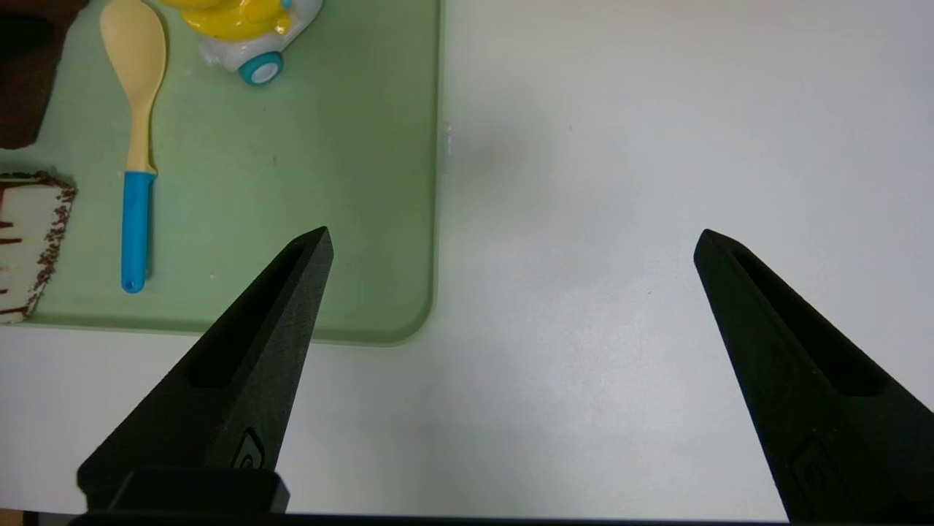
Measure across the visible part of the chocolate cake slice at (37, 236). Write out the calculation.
Real size ≈ 8.6 cm
Endpoints: (37, 173), (37, 301)
Size in pixels = 301 - 173 = 128 px
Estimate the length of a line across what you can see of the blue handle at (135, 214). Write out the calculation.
Real size ≈ 7.7 cm
Endpoints: (128, 292), (140, 171)
Size in pixels = sqrt((140 - 128)^2 + (292 - 171)^2) = 122 px
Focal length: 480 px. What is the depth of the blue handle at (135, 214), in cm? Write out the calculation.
Distance from the camera = focal length * real size / size in pixels = 480 * 7.7 / 122 = 30.3 cm
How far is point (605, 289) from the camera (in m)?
0.297
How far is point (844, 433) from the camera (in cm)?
6.7
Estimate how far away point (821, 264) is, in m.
0.286
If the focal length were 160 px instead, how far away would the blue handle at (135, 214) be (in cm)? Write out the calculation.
Distance from the camera = focal length * real size / size in pixels = 160 * 7.7 / 122 = 10.1 cm
